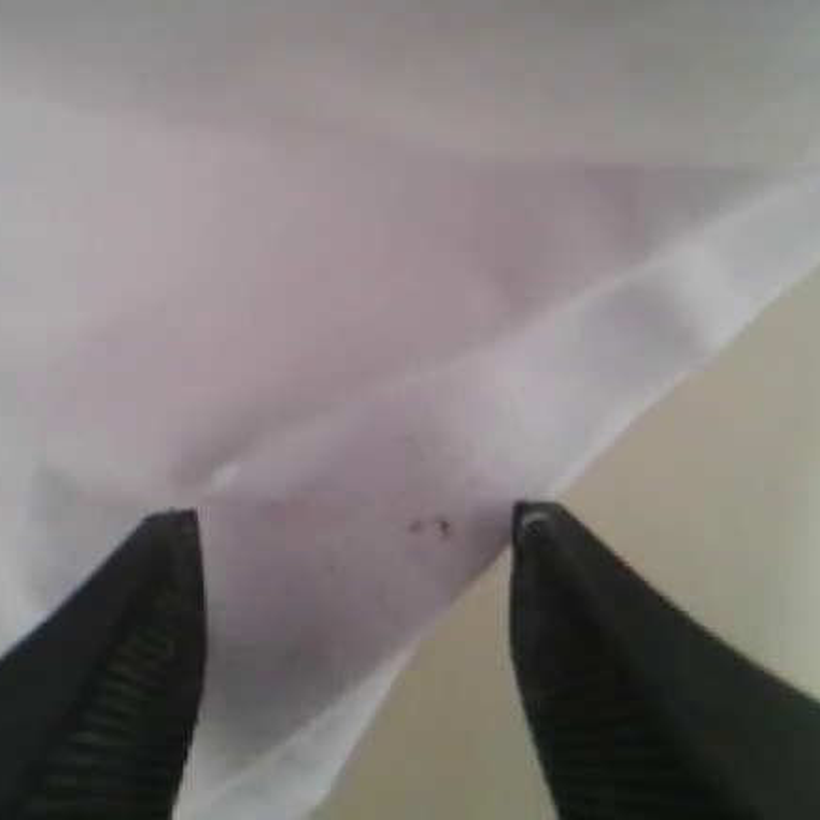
Moving forward 2 centimeters along where it's aimed, does the hand stay short of the white T-shirt at (311, 297)?
(A) Yes
(B) No
Answer: A
Before approaching the white T-shirt at (311, 297), how far must I move horizontally and vertically to be lined up?
(A) 1 centimeter to the left / 2 centimeters down
(B) 1 centimeter to the left / 2 centimeters up
Answer: B
